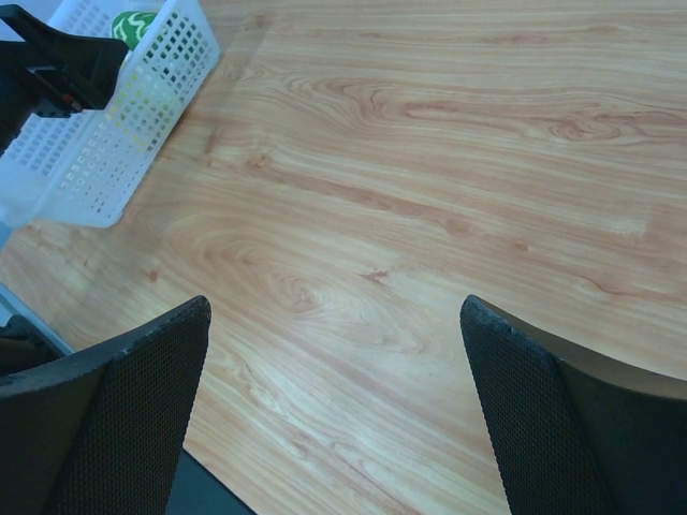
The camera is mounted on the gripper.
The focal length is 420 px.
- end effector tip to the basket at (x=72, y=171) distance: 41cm
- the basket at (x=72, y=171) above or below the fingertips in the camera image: above
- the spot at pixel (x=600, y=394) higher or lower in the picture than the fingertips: lower
